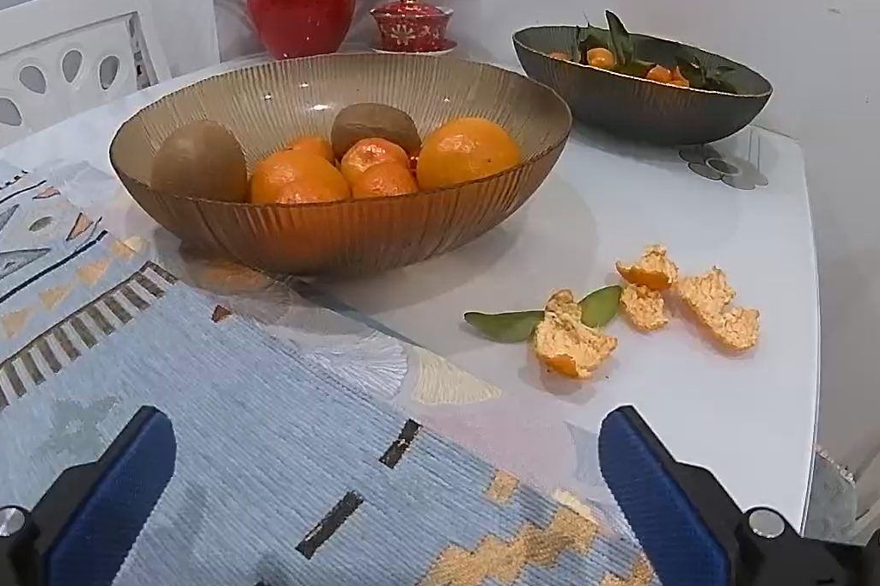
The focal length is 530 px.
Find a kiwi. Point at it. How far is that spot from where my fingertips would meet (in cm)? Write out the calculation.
Where the fingertips would meet: at (388, 410), depth ≈ 12.9 cm
Kiwi: at (362, 121), depth ≈ 34.8 cm
Ahead = object depth - fingertip depth = 34.8 - 12.9 = 21.9 cm
Right of the fingertips ≈ -1.6 cm
Down from the fingertips ≈ -13.2 cm
Distance = sqrt(ahead^2 + right^2 + down^2) = sqrt(21.9^2 + (-1.6)^2 + (-13.2)^2) = 25.6 cm
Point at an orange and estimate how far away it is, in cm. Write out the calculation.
Pixel: (467, 148)
Edges: (417, 161), (510, 137)
Size in pixels = sqrt((510 - 417)^2 + (161 - 137)^2) = 96 px
Physical size ≈ 5.1 cm
Distance from the camera = focal length * physical size / size in pixels = 530 * 5.1 / 96 = 28.2 cm
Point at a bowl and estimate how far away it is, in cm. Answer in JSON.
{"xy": [276, 101], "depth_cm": 39.7}
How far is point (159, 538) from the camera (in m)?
0.141
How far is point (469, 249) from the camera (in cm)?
30.1
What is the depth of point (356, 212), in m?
0.198
